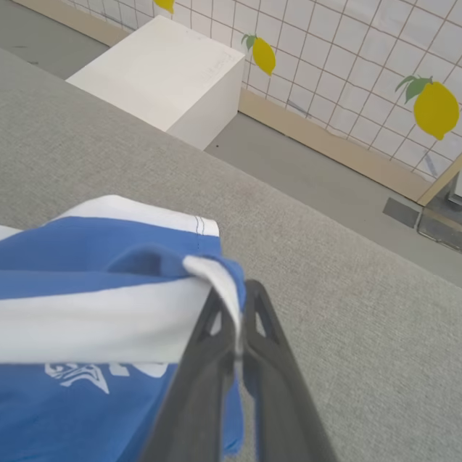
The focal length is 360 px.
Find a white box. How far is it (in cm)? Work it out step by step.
Location: (167, 75)
Edges: (113, 46), (236, 108)
Span in the image = sqrt((236 - 113)**2 + (108 - 46)**2) = 138 px
Physical span ~ 27.7 cm
Depth = focal length * physical span / span in the image = 360 * 27.7 / 138 = 72.3 cm
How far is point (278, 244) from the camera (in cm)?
27.1
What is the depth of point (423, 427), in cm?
21.5
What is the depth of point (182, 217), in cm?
24.8
